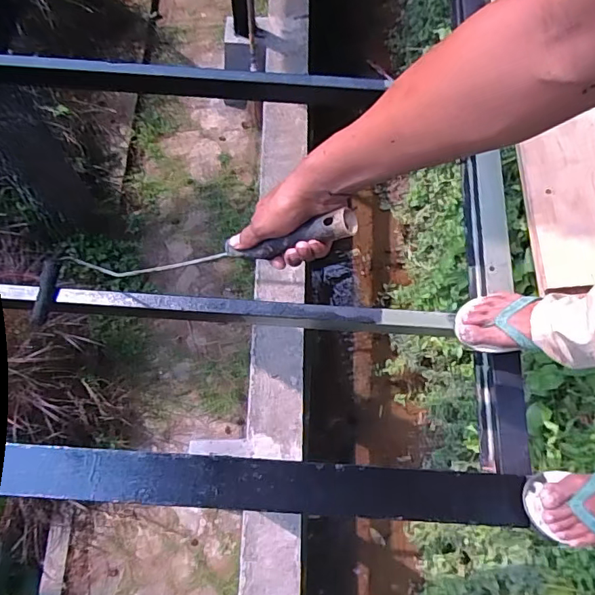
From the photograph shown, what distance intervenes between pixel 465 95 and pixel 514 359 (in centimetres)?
65.8

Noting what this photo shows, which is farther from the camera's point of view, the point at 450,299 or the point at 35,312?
the point at 450,299

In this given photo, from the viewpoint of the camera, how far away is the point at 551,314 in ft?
2.598

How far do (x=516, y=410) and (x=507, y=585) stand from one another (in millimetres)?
1436

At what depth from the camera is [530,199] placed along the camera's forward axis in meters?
0.907

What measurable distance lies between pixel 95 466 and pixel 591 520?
2.448ft

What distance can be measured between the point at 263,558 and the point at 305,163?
2531mm

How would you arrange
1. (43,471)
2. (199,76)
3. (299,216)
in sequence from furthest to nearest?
(199,76) > (43,471) > (299,216)

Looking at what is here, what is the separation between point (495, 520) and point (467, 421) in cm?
198.2

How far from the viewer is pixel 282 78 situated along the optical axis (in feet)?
3.348

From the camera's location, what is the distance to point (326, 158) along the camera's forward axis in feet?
1.486

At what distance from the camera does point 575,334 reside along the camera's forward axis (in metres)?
0.738

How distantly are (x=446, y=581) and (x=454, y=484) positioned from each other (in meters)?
2.068

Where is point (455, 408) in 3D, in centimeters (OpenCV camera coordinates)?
(86.9, 61.4, 270.9)

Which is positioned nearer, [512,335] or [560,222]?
[512,335]

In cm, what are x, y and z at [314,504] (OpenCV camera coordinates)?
(2.7, 31.9, 75.7)

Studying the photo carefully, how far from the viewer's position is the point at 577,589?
1458 millimetres

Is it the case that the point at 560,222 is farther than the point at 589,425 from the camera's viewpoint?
No

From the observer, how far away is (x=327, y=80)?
1018mm

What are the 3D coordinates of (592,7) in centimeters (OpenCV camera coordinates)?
(15.7, -15.4, 26.2)

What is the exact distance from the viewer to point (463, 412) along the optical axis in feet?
8.542

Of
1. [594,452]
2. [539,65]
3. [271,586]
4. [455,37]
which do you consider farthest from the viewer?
[271,586]

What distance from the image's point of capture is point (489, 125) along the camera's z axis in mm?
341
